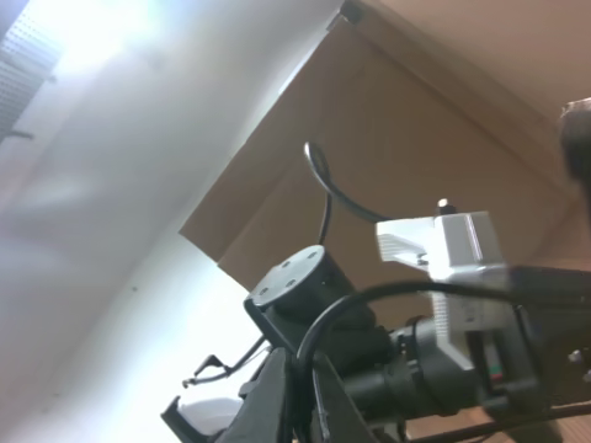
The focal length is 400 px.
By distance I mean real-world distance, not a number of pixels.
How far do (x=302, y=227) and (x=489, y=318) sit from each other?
32.17 inches

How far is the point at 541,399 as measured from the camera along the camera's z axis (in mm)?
190

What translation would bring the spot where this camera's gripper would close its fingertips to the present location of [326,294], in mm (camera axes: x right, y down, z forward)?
(18, 9, 146)

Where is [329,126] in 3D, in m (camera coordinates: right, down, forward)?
(0.085, -0.238, 0.996)

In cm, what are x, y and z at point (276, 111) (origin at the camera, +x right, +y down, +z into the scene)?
(-4.8, -28.1, 102.0)

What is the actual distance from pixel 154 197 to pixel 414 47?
1.53 metres

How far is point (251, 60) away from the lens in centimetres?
199.0

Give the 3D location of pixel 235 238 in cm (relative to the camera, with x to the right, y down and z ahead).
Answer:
(-15.5, 4.3, 104.1)

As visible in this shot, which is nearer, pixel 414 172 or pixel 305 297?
pixel 305 297

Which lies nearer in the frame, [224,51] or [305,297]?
[305,297]

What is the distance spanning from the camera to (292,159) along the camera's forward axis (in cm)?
101.0

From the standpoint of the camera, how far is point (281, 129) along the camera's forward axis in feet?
3.33

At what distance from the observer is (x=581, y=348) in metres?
0.19

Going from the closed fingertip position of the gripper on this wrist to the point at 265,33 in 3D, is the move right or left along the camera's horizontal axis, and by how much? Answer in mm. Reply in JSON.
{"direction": "left", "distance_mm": 151}

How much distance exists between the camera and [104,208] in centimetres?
210.5

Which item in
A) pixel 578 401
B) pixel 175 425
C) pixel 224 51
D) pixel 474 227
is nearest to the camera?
pixel 474 227

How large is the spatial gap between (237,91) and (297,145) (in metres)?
1.14

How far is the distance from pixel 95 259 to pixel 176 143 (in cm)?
75.3

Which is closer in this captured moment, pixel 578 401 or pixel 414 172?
pixel 578 401

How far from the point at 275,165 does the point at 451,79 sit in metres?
0.48

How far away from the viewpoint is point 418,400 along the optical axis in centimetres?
22.8

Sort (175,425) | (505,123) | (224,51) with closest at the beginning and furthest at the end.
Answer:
1. (175,425)
2. (505,123)
3. (224,51)

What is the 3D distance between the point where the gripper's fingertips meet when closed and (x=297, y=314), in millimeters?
147

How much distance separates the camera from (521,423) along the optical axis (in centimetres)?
19.0

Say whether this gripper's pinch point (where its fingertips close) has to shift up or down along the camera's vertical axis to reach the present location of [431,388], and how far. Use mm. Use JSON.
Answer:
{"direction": "down", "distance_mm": 59}

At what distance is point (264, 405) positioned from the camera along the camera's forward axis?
0.07 meters

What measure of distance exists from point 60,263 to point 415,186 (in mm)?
1967
